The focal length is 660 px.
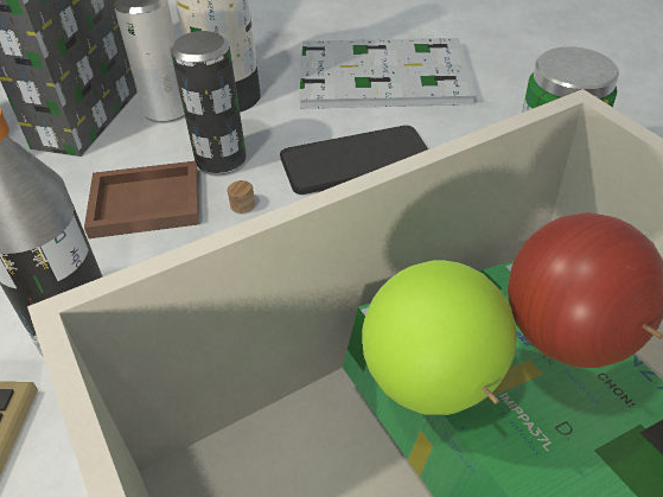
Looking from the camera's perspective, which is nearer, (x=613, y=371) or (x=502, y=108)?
(x=613, y=371)

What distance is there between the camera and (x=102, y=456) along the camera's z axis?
275mm

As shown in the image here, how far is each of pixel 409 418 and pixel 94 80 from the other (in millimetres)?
510

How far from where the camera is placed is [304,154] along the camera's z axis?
0.680 metres

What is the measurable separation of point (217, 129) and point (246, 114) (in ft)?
0.409

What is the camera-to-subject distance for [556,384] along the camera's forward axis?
39.8cm

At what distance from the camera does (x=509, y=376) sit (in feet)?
1.301

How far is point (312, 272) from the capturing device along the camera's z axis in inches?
16.18

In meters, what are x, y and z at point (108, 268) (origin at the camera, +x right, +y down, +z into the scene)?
(-0.195, 0.017, 0.586)

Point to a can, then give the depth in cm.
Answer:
[150, 51], 67.9 cm

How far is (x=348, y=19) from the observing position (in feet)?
2.982

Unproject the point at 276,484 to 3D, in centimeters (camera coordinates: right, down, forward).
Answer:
(-3.6, 15.5, 43.8)

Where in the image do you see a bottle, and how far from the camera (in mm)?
(19, 214), 415 mm

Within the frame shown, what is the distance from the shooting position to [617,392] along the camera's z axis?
1.316 feet

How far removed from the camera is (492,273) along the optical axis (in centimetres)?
47.3

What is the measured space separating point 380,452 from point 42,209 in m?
0.272

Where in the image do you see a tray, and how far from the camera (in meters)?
(142, 199), 0.646 meters

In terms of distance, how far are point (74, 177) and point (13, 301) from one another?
23.9 centimetres
